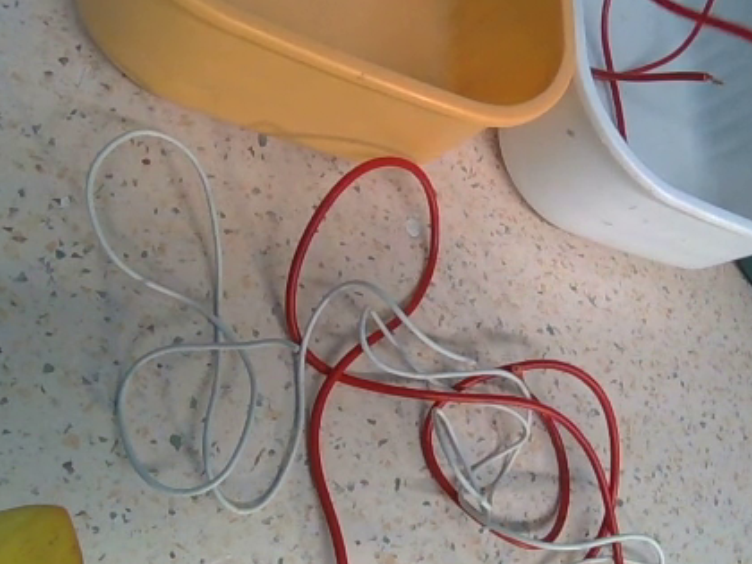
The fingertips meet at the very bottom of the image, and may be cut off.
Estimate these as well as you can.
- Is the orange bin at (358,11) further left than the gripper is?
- yes
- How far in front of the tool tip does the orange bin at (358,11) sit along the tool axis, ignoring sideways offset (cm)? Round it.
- 23 cm.
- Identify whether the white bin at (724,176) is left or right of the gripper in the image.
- Confirmed: right.
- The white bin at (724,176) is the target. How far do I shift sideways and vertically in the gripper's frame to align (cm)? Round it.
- It's 16 cm right and 4 cm down in the gripper's frame.
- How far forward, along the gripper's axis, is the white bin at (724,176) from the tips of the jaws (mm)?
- 283 mm.
